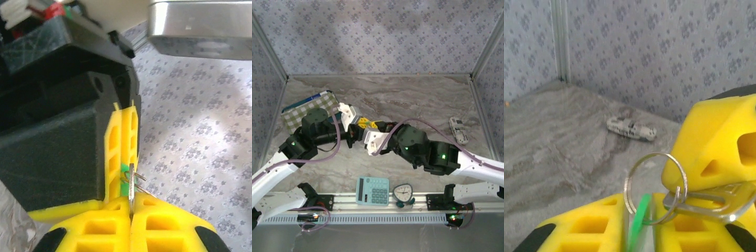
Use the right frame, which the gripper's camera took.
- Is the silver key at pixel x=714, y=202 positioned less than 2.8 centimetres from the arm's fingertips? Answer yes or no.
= No.
